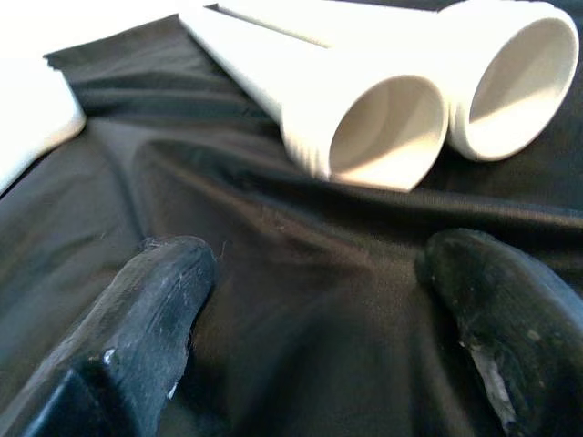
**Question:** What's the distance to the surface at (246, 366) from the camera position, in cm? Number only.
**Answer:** 8.8

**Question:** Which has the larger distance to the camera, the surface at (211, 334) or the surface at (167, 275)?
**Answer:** surface at (211, 334)

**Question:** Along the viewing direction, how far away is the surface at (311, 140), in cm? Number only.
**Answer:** 10.4

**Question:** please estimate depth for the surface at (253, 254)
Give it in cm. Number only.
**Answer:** 11.6

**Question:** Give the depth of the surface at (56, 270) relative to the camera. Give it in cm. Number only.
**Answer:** 12.6

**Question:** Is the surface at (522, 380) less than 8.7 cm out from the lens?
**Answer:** yep

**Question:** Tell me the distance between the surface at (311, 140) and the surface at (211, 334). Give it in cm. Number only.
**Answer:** 5.9

